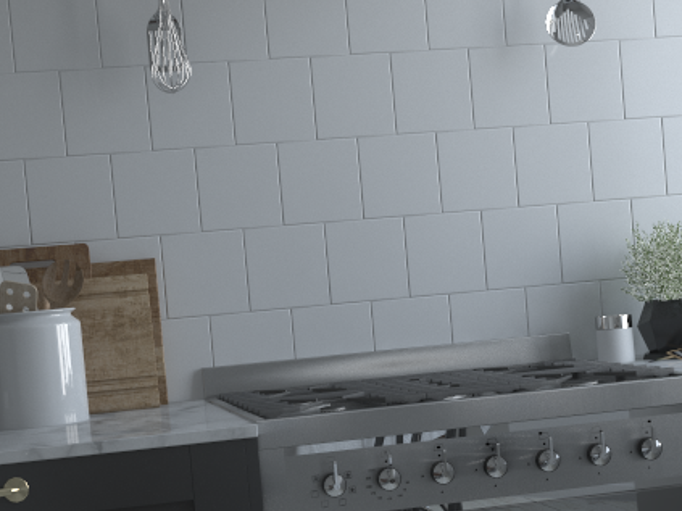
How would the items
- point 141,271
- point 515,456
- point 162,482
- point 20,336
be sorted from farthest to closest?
point 141,271, point 20,336, point 515,456, point 162,482

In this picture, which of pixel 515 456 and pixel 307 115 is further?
pixel 307 115

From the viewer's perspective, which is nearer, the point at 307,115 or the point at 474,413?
the point at 474,413

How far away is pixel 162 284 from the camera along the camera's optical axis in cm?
283

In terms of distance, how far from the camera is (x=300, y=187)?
2.90m

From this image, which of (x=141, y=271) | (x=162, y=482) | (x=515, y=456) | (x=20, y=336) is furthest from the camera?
(x=141, y=271)

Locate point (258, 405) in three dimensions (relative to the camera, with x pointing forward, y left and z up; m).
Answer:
(2.44, 0.14, -0.26)

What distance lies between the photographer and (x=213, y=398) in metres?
2.79

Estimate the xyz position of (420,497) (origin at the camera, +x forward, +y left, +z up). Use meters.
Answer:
(2.31, -0.13, -0.39)

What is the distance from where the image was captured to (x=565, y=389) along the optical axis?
93.3 inches

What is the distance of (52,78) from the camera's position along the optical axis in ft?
9.18

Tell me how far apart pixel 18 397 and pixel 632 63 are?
4.82ft

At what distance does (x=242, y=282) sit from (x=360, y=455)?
0.68m

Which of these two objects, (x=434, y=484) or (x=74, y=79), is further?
(x=74, y=79)

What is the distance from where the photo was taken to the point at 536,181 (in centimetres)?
302

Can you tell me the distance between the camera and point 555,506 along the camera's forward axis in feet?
7.73

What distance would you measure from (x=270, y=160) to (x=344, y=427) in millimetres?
779

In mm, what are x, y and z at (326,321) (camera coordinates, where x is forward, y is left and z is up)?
(2905, 30, -135)

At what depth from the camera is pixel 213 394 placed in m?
2.83

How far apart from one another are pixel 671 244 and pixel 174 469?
118 centimetres

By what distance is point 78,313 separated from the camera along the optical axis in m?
2.71

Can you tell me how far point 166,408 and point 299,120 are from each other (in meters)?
0.65

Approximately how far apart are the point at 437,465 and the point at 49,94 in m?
1.09
